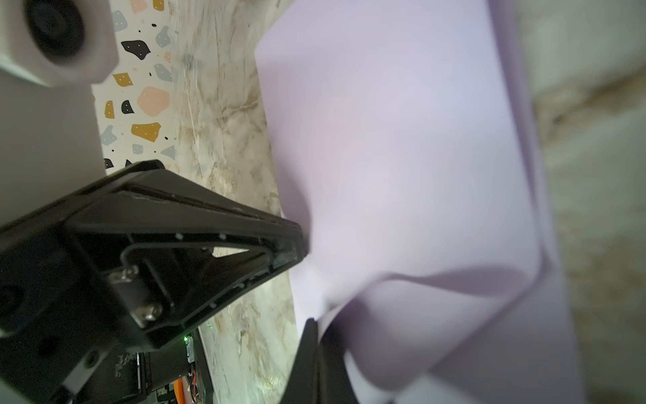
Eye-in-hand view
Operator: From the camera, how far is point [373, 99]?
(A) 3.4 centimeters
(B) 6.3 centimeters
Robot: (B)
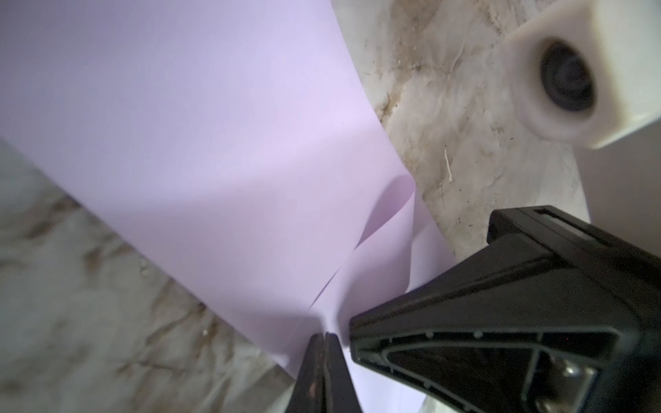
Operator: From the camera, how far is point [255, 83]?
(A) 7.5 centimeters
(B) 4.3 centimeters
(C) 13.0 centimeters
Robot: (A)
